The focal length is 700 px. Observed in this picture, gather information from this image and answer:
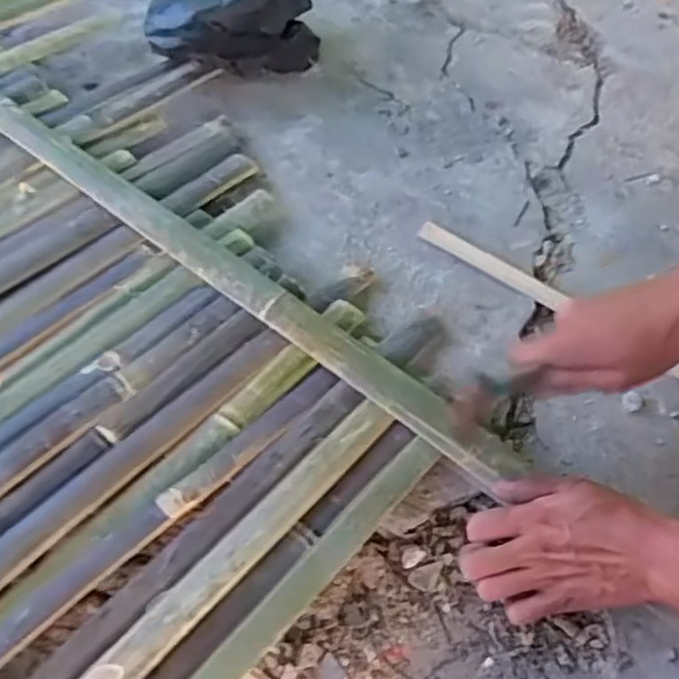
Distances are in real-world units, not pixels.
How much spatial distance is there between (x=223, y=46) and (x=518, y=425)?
0.54m

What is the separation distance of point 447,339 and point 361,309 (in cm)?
8.4

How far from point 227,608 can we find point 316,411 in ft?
0.56

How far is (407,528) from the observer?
552mm

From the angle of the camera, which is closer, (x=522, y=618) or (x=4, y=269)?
(x=522, y=618)

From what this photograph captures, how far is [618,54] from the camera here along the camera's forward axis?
879mm

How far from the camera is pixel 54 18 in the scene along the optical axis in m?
0.98

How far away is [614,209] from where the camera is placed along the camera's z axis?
2.452ft

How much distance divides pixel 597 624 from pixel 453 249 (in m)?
0.38

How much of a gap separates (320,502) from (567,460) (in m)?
0.22

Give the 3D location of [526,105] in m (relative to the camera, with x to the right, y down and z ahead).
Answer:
(0.225, -0.275, 0.847)

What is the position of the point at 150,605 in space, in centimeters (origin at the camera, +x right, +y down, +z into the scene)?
(-13.0, 18.6, 48.8)

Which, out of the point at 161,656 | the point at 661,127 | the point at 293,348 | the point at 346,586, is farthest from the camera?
the point at 661,127

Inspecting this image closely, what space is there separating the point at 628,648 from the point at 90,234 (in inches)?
23.62

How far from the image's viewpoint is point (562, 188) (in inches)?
30.31

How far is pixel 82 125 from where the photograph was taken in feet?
2.64

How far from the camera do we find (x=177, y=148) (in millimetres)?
795

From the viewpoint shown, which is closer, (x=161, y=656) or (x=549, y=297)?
(x=161, y=656)

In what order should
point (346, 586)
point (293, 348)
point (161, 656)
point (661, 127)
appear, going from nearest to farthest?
1. point (161, 656)
2. point (346, 586)
3. point (293, 348)
4. point (661, 127)

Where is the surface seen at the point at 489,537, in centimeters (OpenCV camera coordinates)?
(11.4, 15.1, 51.6)

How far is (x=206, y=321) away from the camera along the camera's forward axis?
2.092ft

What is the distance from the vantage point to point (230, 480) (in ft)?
1.79

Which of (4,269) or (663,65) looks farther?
(663,65)
